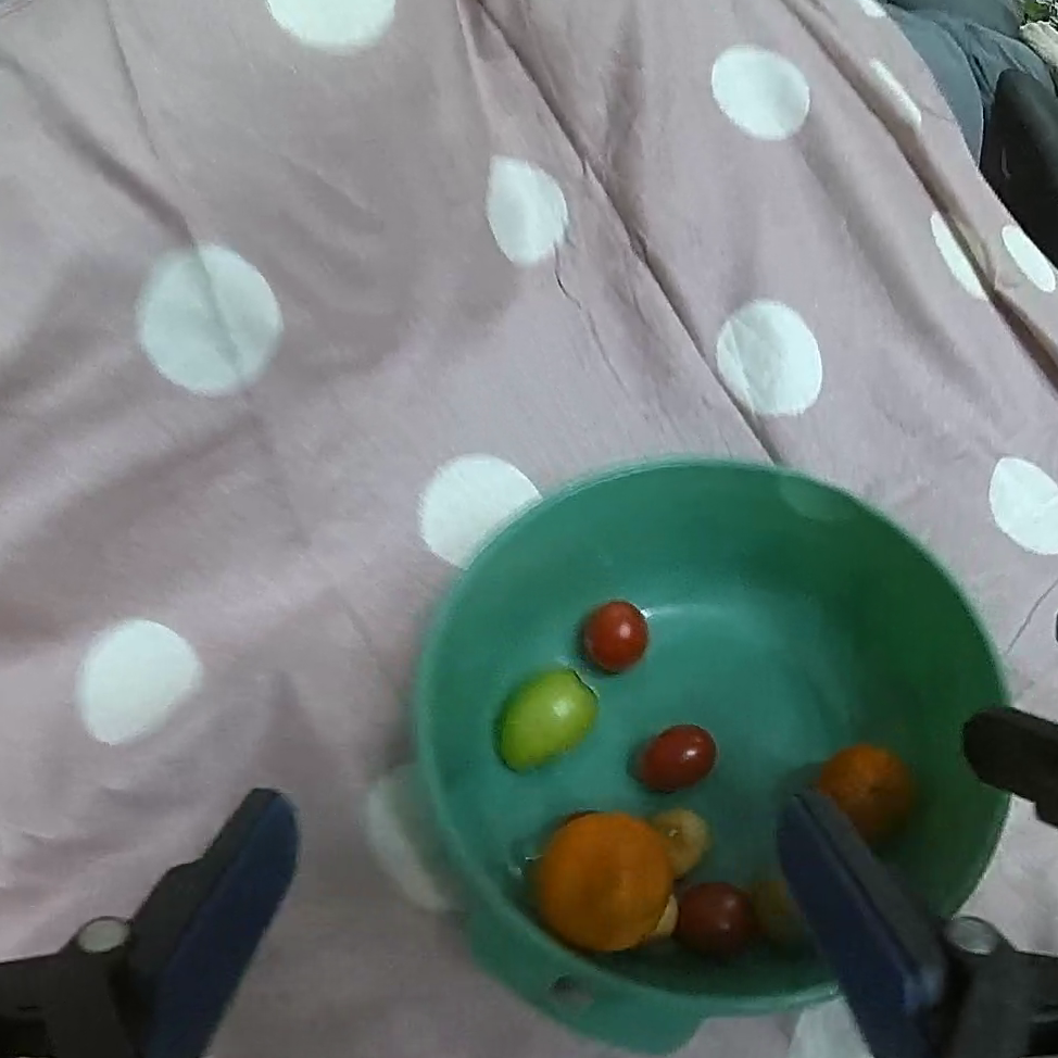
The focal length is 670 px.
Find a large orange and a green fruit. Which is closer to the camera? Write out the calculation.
Large orange: at (607, 882), depth ~ 18.6 cm
Green fruit: at (545, 718), depth ~ 25.6 cm
Compare the depths: 18.6 < 25.6
Answer: large orange
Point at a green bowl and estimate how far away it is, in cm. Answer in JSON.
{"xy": [772, 515], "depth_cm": 27.0}
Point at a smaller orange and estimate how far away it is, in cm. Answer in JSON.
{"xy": [866, 791], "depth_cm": 21.8}
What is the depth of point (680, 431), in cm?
37.5
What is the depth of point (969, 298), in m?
0.344
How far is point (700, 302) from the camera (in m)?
0.359
